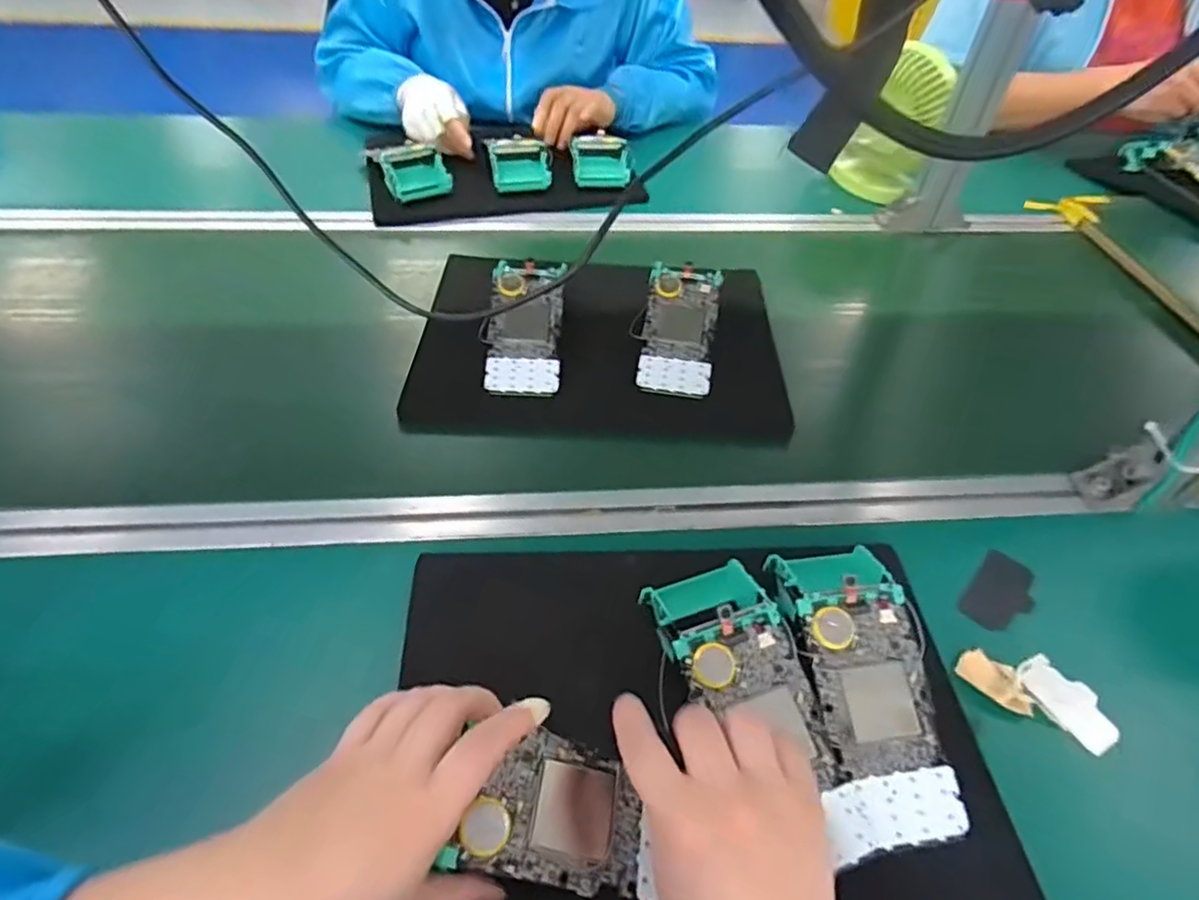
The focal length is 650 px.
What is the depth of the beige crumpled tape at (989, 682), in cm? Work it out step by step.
Opposite edges: (957, 658), (1034, 711)
True size ≈ 6.1 cm
Size in the image = √((1034 − 957)² + (711 − 658)²) = 93 px
Distance from the camera = focal length × true size / size in the image = 650 × 6.1 / 93 = 42.6 cm
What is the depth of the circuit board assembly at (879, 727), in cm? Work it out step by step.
Opposite edges: (834, 554), (903, 848)
True size ≈ 18.4 cm
Size in the image = √((903 − 834)² + (848 − 554)²) = 302 px
Distance from the camera = focal length × true size / size in the image = 650 × 18.4 / 302 = 39.6 cm
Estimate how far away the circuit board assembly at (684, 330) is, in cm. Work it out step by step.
Opposite edges: (686, 265), (670, 395)
True size ≈ 12.7 cm
Size in the image = √((686 − 670)² + (395 − 265)²) = 131 px
Distance from the camera = focal length × true size / size in the image = 650 × 12.7 / 131 = 63.0 cm
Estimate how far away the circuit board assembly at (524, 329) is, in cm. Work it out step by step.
Opposite edges: (527, 260), (519, 396)
True size ≈ 13.0 cm
Size in the image = √((527 − 519)² + (396 − 260)²) = 136 px
Distance from the camera = focal length × true size / size in the image = 650 × 13.0 / 136 = 62.1 cm
